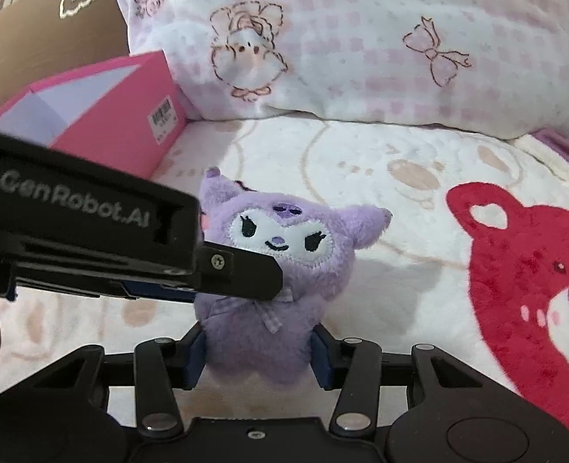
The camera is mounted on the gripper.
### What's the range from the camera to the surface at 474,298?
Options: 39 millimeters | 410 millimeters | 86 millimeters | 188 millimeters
188 millimeters

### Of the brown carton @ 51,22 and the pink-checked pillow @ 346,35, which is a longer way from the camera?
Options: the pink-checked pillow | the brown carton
the brown carton

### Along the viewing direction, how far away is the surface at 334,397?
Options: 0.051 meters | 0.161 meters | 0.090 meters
0.161 meters

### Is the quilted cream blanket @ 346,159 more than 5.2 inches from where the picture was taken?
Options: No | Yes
Yes

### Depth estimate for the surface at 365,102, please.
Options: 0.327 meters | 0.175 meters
0.327 meters

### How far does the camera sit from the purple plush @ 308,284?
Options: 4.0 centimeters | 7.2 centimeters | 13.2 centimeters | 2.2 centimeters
13.2 centimeters

